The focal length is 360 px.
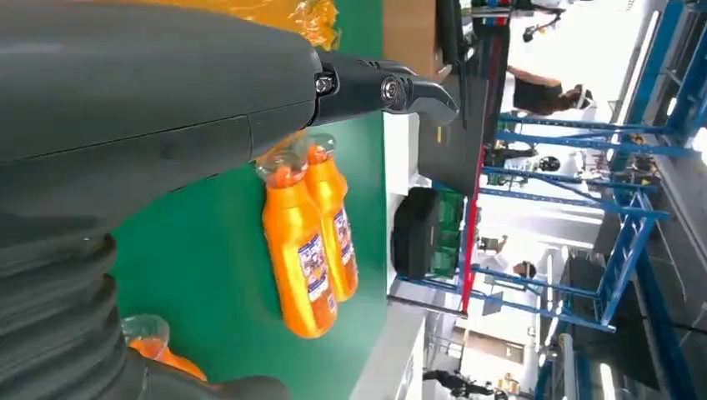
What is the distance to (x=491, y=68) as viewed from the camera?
123.9 cm

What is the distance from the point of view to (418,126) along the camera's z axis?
1.110 m

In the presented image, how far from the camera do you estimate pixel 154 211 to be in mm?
325
